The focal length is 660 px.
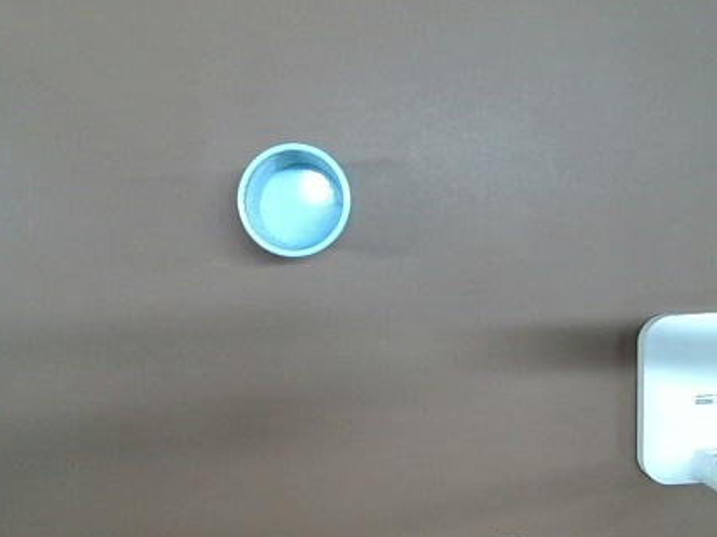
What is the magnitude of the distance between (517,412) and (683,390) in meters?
0.16

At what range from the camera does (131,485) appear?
0.64 meters

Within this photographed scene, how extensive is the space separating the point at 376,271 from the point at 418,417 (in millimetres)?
150

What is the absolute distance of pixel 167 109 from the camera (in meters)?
0.62

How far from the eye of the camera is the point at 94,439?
0.63 meters

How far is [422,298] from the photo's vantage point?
2.080ft

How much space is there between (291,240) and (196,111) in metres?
0.15

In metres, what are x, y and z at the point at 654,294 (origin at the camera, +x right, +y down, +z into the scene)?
(0.286, 0.026, 0.640)

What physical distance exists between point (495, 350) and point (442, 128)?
0.22 meters

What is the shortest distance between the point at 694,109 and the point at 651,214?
4.08 inches

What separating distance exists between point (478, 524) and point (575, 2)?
0.51 metres

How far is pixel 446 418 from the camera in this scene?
2.107ft

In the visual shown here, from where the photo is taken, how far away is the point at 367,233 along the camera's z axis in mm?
628

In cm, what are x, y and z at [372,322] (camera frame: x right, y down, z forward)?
(1.4, 5.2, 63.4)

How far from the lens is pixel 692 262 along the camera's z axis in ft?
2.09

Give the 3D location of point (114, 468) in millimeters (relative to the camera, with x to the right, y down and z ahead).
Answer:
(-243, 199, 636)

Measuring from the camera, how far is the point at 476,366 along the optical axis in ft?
2.10

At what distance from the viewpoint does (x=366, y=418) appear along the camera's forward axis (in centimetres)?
64.0
